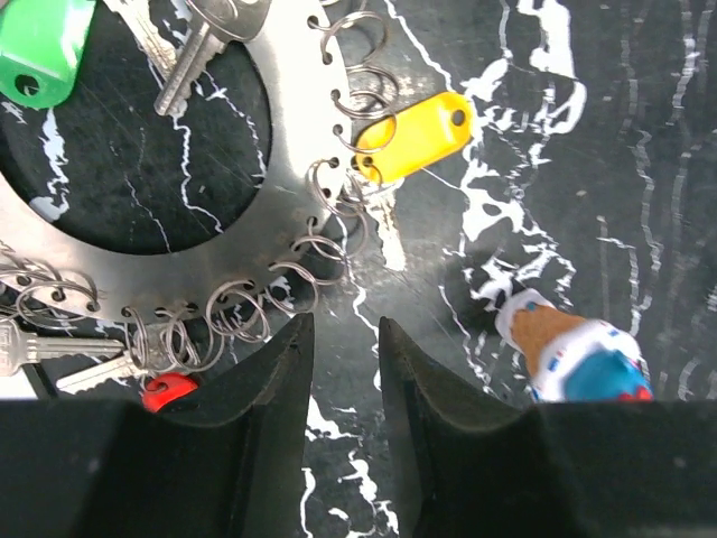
Guess the length of the yellow-tagged key near (434,128). (in centimetres)
=> 4.7 centimetres.
How wide does the yellow-tagged key near (434,128) measure? (in centimetres)
=> 2.2 centimetres.
Which object has the greater depth, the yellow-tagged key near (434,128) or the bare silver key near (220,21)?
=> The yellow-tagged key.
